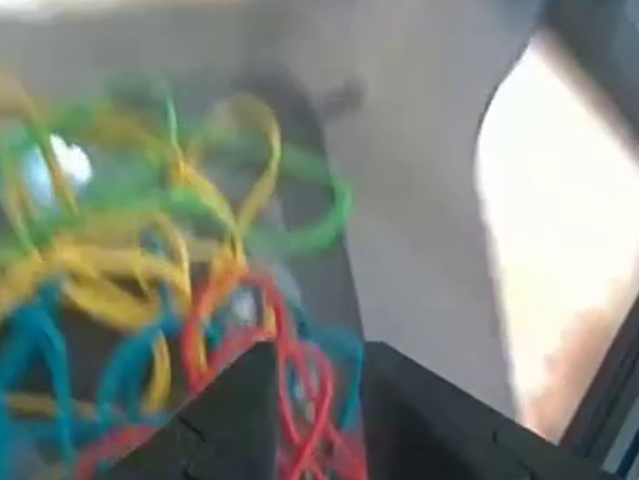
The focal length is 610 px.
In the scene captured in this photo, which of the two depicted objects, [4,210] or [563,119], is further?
[563,119]

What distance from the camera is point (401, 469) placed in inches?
3.27

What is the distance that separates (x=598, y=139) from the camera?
0.800 ft

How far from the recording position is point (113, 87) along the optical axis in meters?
0.161

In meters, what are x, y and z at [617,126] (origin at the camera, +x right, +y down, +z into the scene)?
(0.114, -0.044, 0.248)

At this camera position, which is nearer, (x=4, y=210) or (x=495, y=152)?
(x=4, y=210)

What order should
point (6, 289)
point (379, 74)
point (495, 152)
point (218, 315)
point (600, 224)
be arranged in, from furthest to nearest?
point (600, 224) → point (495, 152) → point (379, 74) → point (218, 315) → point (6, 289)

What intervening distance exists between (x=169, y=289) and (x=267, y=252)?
0.032m

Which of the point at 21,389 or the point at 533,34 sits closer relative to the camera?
the point at 21,389

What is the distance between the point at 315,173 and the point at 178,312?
60 mm

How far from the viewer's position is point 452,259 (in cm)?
21.3

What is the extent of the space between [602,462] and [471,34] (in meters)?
0.158

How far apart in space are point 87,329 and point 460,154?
0.134 meters

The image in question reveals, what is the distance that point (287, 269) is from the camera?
184 mm

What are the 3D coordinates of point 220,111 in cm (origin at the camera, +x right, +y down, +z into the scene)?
(-2.9, -3.7, 17.5)

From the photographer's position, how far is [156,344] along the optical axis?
0.162 metres

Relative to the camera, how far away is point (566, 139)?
0.236 m

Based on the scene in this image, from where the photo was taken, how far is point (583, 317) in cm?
24.1

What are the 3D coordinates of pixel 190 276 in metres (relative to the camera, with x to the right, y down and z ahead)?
(-0.036, 0.010, 0.166)

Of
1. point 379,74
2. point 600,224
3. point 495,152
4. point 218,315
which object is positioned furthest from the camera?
point 600,224

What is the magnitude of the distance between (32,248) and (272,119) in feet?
0.255

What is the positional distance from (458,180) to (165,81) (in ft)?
0.340

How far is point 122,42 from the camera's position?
0.162m
